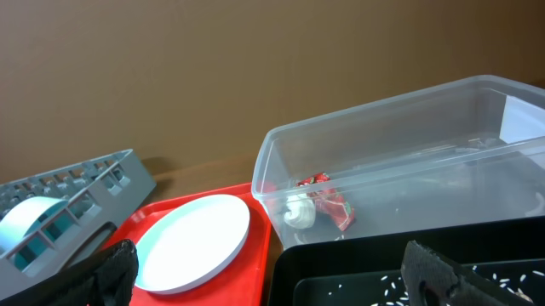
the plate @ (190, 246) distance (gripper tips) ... 35.0 cm
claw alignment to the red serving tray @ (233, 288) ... 4.2 cm left, then 20.2 cm down
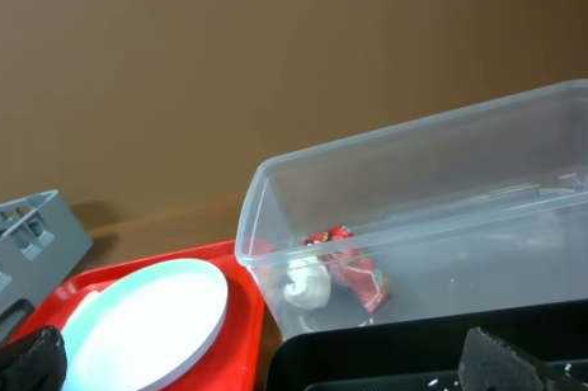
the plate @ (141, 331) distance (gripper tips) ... 35.6 cm
